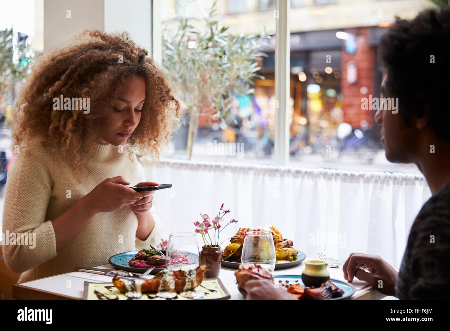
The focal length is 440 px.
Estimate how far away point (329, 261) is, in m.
1.672
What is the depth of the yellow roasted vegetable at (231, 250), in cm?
159.6
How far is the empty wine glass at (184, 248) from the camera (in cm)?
134.4
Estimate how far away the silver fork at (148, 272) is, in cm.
141.1
